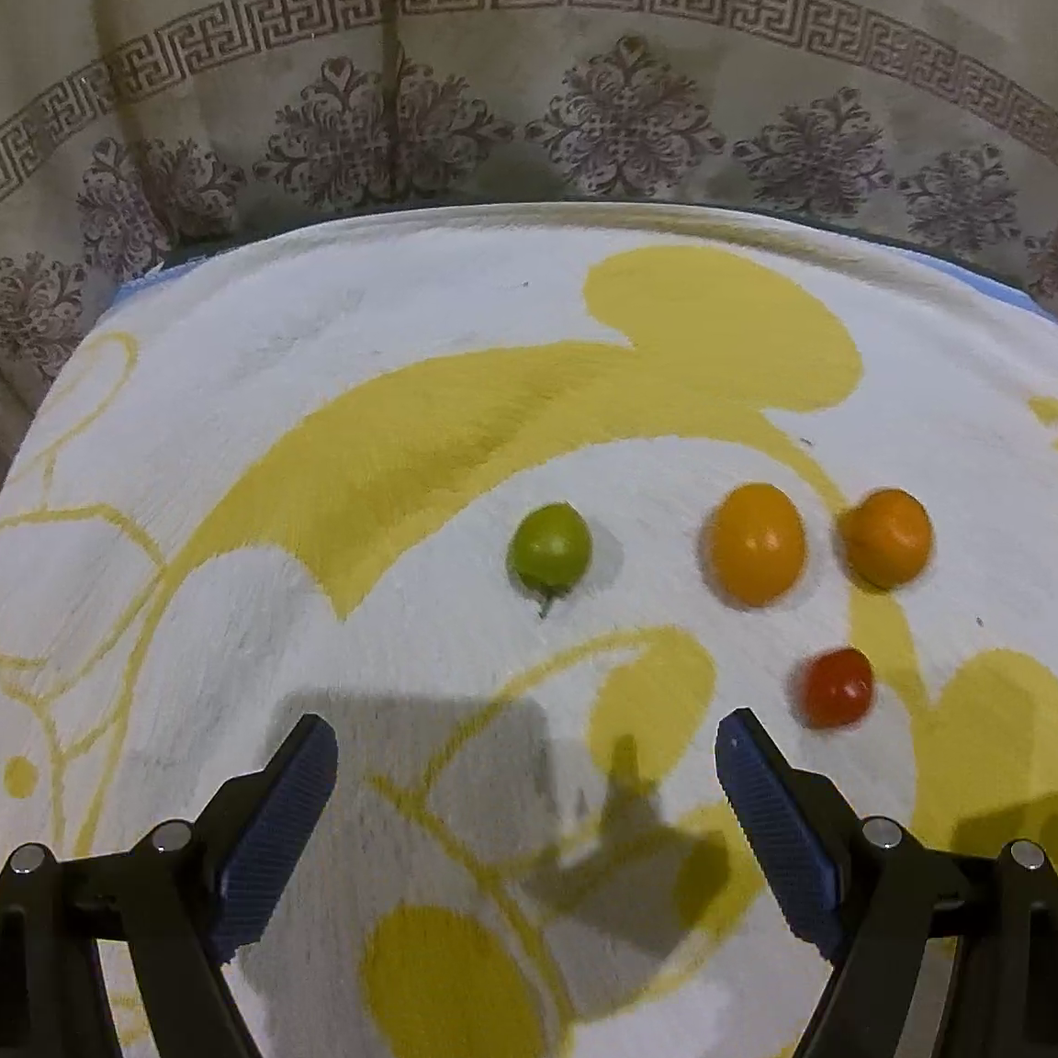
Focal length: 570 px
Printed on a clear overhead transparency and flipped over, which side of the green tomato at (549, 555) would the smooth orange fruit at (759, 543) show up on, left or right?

Left

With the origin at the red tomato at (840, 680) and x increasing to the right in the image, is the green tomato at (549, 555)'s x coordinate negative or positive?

Negative

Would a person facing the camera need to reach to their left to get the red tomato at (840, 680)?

Yes

